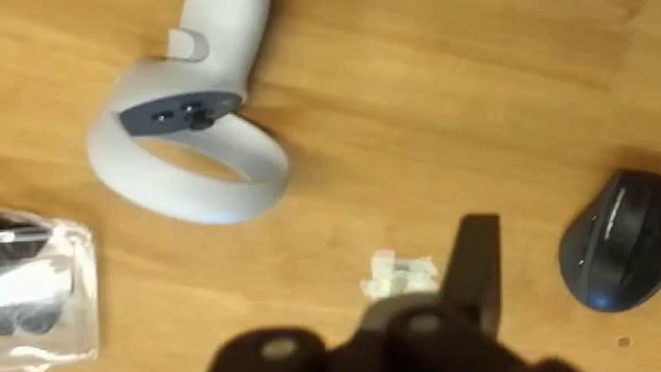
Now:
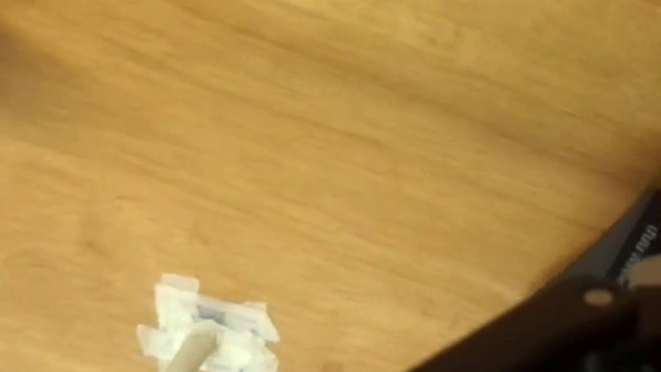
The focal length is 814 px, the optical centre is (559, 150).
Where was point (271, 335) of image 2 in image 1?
[433, 272]
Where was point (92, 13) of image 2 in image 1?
[342, 131]
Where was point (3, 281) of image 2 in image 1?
[285, 269]
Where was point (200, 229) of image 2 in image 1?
[395, 224]
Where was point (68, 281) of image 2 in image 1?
[322, 263]
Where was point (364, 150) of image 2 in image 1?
[478, 174]
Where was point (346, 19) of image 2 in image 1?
[468, 117]
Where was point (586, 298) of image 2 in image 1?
on the gripper
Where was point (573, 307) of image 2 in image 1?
on the gripper
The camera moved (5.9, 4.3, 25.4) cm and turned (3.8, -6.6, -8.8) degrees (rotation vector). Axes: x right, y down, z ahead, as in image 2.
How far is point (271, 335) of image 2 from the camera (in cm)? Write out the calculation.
In image 1: (433, 272)
Lens distortion: small
With the camera's turn undone = (433, 272) rotated by (-3.8, 6.6, 8.8) degrees = (505, 312)
Parallax in x = 505 - 271 = 234 px
Pixels from centre = 505 - 559 = -54 px
Depth = (focal length * move right - pixels from centre * move ahead) / parallax = (814 * 5.9 - (-54) * 25.4) / 234 = (4802.6 - (-1371.6)) / 234 = 6174.2 / 234 = 26.4 cm
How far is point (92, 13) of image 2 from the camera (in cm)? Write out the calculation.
In image 1: (342, 131)
Lens distortion: small
With the camera's turn undone = (342, 131) rotated by (-3.8, 6.6, 8.8) degrees = (441, 160)
Parallax in x = 441 - 92 = 349 px
Pixels from centre = 441 - 559 = -118 px
Depth = (focal length * move right - pixels from centre * move ahead) / parallax = (814 * 5.9 - (-118) * 25.4) / 349 = (4802.6 - (-2997.2)) / 349 = 7799.8 / 349 = 22.3 cm
